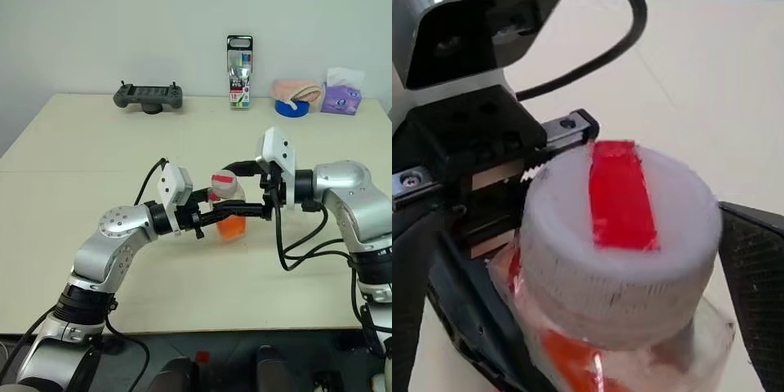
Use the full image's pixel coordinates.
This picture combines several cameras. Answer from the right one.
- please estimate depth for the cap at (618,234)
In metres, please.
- 0.091 metres
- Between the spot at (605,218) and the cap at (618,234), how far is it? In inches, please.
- 0.2 inches
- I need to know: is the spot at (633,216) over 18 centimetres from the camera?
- no
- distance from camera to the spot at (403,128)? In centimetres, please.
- 14.3 centimetres
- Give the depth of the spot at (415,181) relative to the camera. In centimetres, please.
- 13.1 centimetres
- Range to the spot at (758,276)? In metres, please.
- 0.087 metres
